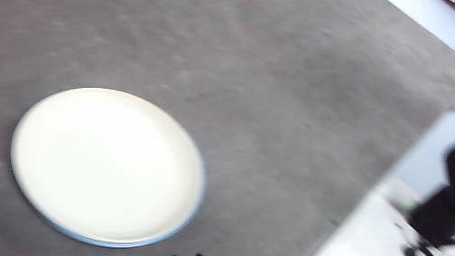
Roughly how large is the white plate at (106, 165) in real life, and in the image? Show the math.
True size ≈ 21.6 cm
Opposite edges: (12, 142), (202, 193)
Size in pixels = √((202 - 12)² + (193 - 142)²) = 197 px
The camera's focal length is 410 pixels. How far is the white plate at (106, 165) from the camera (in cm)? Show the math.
Distance = focal length × true size / size in pixels = 410 × 21.6 / 197 = 45.0 cm
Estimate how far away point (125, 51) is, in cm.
59.9
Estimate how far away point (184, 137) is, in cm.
51.6
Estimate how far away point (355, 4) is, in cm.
87.0
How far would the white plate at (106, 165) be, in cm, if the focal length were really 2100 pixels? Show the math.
Distance = focal length × true size / size in pixels = 2100 × 21.6 / 197 = 230.3 cm
